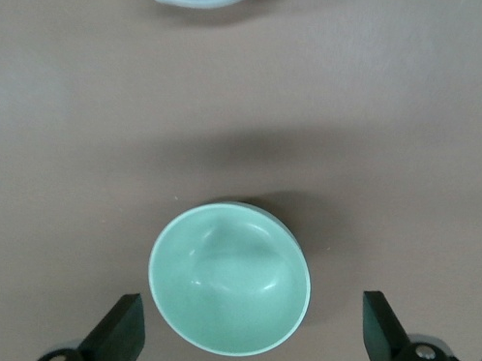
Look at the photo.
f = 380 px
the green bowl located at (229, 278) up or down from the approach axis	down
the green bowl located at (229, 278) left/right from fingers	3.3cm left
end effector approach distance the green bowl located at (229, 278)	18.0cm
